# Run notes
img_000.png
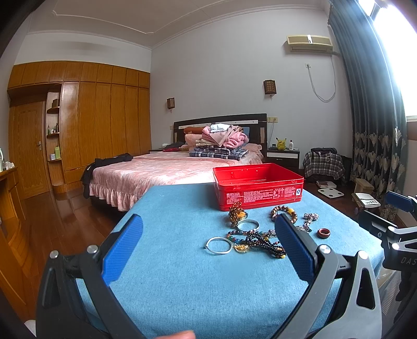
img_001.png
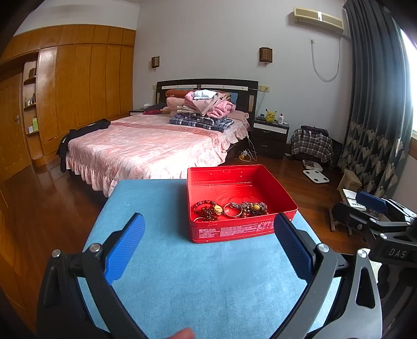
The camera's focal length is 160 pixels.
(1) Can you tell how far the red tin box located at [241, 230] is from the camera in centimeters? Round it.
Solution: 31
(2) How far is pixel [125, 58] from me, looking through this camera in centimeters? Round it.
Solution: 256
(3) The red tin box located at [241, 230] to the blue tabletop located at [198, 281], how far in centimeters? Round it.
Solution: 14
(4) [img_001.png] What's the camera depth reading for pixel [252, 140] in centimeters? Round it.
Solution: 210
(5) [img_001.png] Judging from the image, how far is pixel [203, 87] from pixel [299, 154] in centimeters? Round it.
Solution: 184
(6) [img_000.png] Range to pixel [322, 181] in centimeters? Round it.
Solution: 188
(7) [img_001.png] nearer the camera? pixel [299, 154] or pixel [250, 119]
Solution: pixel [299, 154]
